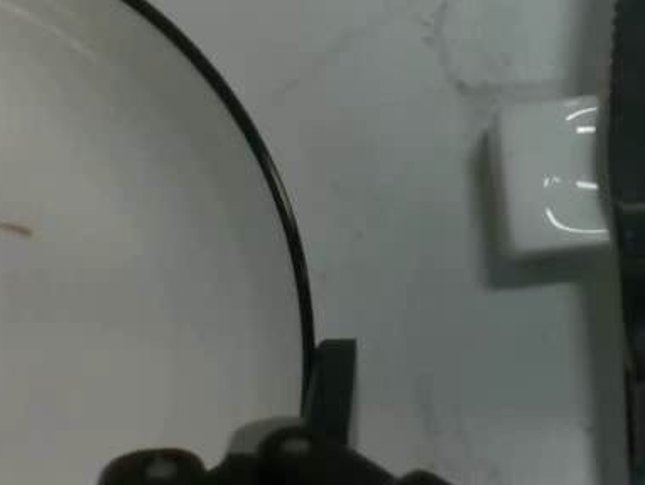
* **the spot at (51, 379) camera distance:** 0.22 metres
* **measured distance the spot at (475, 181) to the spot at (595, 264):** 0.03 metres
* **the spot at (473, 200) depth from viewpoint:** 0.21 metres
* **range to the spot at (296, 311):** 0.21 metres
